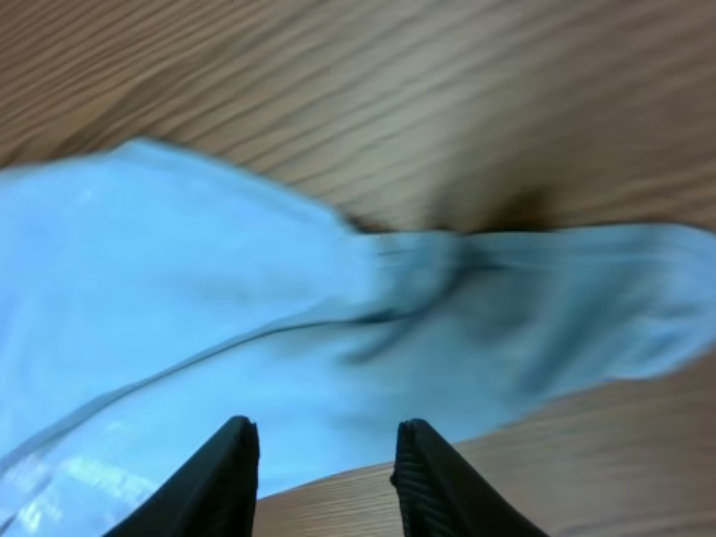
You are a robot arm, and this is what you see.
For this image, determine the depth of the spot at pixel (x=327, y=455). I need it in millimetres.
roughly 272 mm
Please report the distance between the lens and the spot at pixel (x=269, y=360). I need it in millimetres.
roughly 262 mm
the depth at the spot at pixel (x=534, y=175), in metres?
roughly 0.214 m
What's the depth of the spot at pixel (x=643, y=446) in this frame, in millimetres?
roughly 237 mm
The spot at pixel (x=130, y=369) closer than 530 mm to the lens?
yes
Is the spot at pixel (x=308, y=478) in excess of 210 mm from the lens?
yes
